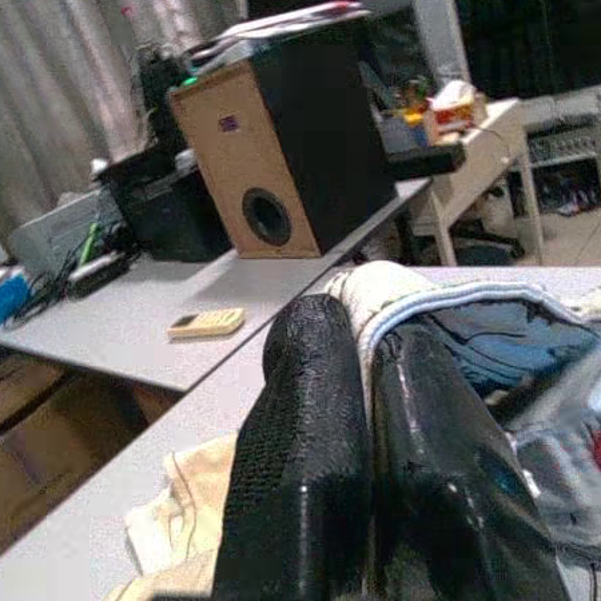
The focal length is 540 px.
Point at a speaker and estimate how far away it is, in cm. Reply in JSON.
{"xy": [278, 160], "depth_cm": 83.7}
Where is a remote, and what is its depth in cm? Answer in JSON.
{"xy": [207, 322], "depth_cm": 78.3}
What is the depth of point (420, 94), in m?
1.133
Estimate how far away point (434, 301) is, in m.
0.087
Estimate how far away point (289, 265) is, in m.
0.906
